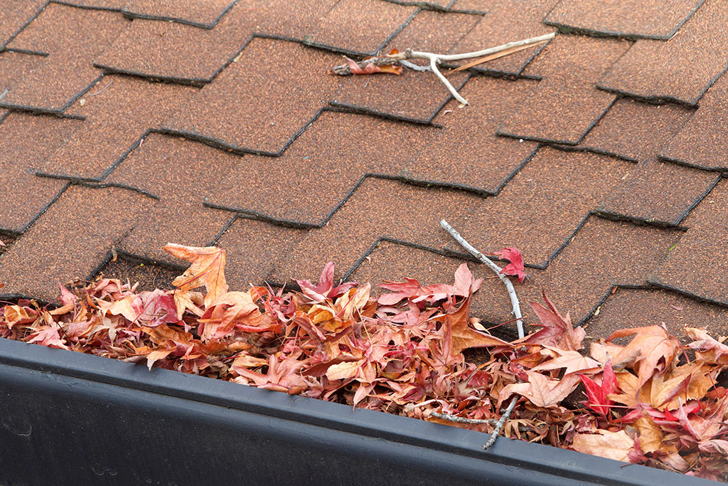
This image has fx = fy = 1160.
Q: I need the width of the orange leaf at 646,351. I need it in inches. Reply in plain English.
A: That'd be about 3 inches.
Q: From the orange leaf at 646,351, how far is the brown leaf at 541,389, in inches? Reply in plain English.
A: Roughly 4 inches.
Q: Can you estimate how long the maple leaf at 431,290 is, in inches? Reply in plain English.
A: 4 inches.
